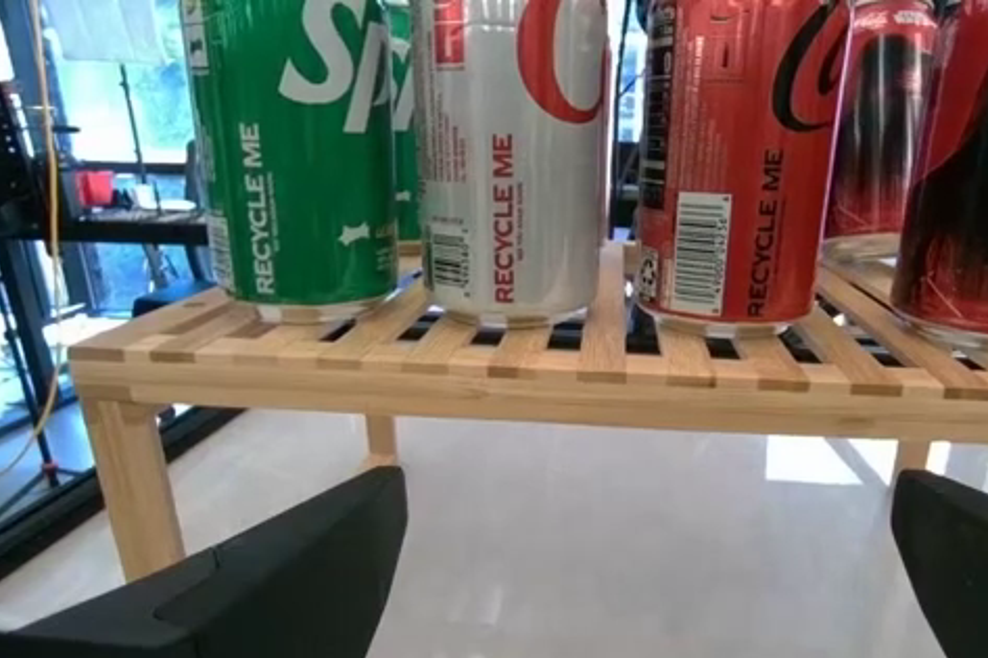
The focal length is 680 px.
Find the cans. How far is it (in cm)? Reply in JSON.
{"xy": [516, 155], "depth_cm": 21.5}
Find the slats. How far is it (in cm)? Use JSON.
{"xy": [613, 366], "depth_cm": 20.9}
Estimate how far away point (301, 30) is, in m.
0.204
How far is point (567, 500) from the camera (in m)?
0.477
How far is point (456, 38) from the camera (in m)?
0.204
